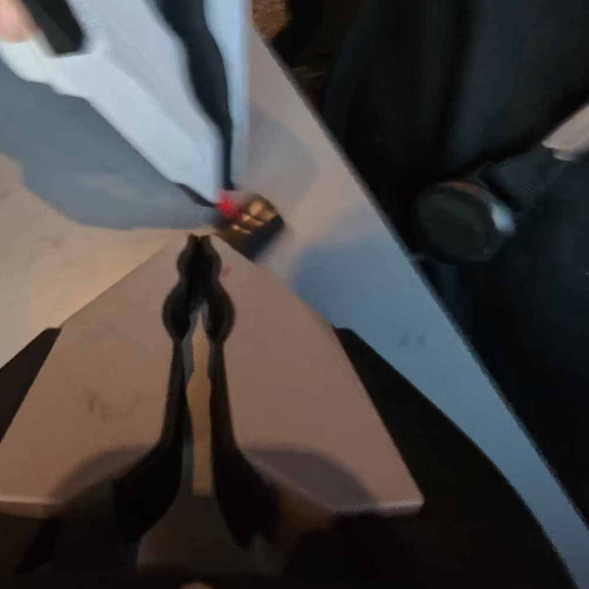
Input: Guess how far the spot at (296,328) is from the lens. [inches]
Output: 3.8in
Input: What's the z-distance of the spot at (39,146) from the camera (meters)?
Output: 0.149m
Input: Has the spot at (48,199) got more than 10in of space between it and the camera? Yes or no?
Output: No
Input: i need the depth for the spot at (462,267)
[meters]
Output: 0.190m
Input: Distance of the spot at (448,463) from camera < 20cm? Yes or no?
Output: Yes
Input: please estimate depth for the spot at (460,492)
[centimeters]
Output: 7.2cm
